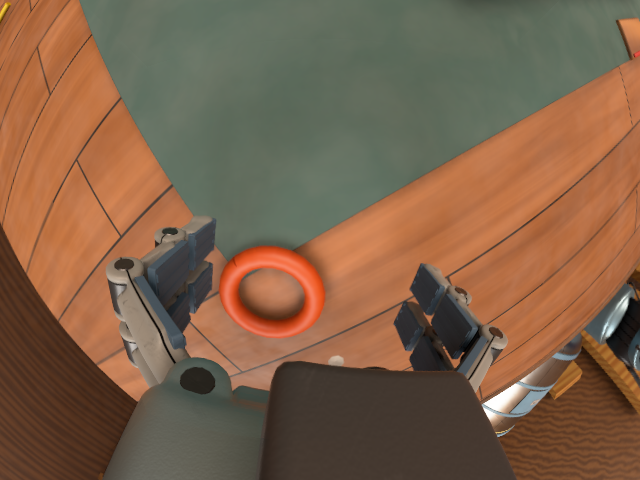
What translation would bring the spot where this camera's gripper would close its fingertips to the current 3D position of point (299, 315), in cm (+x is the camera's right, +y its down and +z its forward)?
(-1.2, 3.7, 4.6)

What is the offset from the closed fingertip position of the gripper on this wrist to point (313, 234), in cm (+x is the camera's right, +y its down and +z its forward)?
(-0.1, -2.6, 2.8)

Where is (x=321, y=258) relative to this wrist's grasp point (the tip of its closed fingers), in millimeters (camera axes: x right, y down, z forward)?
(5, -8, 40)

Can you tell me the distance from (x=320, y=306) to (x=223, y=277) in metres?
0.075

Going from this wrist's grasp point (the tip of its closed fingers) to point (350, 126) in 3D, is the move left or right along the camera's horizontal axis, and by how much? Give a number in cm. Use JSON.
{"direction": "right", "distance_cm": 2.3}

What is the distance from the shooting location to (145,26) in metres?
0.112

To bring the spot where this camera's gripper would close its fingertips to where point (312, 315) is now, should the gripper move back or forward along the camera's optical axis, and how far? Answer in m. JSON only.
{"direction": "forward", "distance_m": 0.041}

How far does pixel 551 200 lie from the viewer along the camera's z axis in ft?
0.564

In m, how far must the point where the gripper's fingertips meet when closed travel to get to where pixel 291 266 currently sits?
0.030

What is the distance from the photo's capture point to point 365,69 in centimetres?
13.5

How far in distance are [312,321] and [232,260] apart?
0.076 metres

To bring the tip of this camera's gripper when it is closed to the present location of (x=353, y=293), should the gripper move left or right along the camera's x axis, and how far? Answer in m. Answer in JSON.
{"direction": "right", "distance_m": 0.030}

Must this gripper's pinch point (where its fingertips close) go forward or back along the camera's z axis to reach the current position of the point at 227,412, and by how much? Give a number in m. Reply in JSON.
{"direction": "back", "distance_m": 0.110}

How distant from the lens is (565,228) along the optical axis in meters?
0.183

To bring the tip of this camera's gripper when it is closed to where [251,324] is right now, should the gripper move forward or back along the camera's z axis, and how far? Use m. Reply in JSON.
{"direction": "forward", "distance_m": 0.045}

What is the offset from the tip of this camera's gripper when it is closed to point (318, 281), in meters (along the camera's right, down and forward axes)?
(0.003, 0.008, 0.033)

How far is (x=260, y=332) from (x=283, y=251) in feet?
0.243

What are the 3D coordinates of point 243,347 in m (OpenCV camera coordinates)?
(-0.073, 0.103, 0.223)

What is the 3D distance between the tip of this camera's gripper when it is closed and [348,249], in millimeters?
48

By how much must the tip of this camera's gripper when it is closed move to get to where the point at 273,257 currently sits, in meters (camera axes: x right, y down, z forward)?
(-0.028, -0.010, 0.023)
